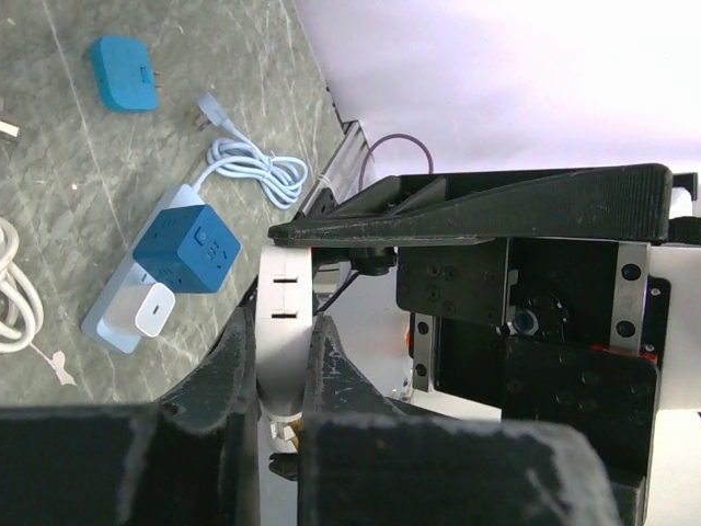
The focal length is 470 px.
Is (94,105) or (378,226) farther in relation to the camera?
(94,105)

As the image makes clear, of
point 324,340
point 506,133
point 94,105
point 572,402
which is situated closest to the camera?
point 324,340

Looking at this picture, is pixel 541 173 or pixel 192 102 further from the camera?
pixel 192 102

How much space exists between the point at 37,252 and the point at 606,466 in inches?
15.47

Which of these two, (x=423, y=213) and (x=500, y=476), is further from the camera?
(x=423, y=213)

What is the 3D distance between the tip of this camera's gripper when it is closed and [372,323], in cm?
77.1

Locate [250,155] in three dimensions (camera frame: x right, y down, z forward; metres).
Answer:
(-0.120, -0.129, 0.558)

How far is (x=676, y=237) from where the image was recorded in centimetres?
18.8

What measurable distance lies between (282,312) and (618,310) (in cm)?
12.1

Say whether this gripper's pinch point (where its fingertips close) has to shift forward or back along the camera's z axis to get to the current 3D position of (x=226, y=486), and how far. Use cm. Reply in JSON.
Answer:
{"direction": "back", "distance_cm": 9.7}

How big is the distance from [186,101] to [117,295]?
0.24 meters

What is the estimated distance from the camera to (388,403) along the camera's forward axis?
0.08 m

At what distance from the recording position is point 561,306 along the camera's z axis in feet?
0.62

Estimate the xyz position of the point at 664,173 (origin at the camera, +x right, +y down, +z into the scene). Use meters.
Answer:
(0.093, -0.026, 0.147)

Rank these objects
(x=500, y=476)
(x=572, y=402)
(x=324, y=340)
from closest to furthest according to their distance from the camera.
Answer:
(x=500, y=476)
(x=324, y=340)
(x=572, y=402)

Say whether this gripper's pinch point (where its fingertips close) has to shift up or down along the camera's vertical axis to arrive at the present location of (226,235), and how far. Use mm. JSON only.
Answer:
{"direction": "up", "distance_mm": 44}

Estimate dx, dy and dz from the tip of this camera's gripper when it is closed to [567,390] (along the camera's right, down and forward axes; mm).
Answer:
(98, 28, 31)

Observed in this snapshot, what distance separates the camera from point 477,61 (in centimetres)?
74.7

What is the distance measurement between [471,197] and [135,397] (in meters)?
0.39

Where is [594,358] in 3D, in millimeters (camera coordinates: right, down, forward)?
(86, 34, 173)

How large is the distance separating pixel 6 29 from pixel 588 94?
737mm

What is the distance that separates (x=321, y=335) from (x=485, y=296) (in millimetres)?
98

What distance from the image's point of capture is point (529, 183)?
158 mm

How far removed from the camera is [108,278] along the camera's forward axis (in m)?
0.41

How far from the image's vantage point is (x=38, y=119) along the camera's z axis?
1.180 ft

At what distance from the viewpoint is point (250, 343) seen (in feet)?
0.36

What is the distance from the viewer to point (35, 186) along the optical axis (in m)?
0.36
